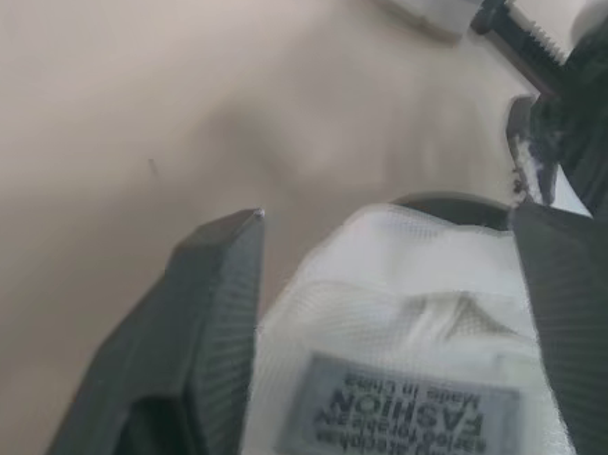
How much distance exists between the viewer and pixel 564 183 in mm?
163

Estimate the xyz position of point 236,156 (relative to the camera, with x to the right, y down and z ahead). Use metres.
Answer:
(-0.021, -0.023, 0.175)

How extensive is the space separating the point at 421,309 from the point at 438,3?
198mm

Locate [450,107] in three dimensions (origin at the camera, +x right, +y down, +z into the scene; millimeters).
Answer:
(69, -56, 250)

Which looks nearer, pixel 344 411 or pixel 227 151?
pixel 344 411

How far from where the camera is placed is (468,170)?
22.9 cm

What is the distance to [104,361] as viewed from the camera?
69 mm

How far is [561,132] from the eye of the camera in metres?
0.170

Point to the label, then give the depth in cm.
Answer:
(405, 426), 8.7 cm

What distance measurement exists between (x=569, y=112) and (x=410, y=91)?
0.286 feet

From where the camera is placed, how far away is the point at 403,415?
0.288ft

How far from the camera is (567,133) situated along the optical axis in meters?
0.169

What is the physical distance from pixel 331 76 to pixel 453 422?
166 mm

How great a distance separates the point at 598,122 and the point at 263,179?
0.345 feet

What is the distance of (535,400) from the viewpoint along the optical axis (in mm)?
86

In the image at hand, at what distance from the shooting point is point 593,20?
16.5 centimetres

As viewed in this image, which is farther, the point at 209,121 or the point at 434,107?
the point at 434,107

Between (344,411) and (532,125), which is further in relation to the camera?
(532,125)
